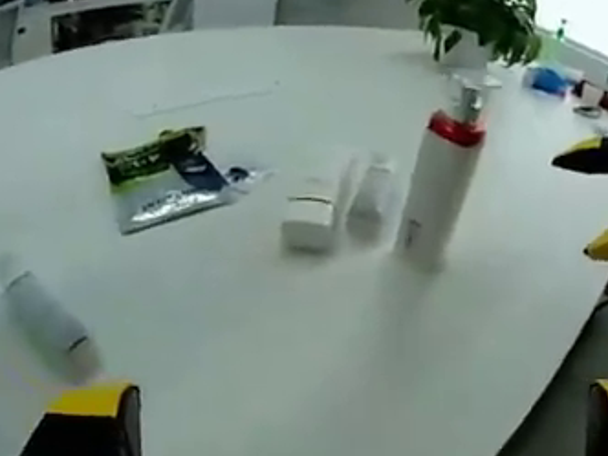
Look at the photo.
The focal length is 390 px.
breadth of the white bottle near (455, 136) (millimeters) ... 45
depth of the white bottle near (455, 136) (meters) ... 0.266
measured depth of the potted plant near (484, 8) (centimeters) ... 87.2
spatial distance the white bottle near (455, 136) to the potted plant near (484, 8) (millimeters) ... 811
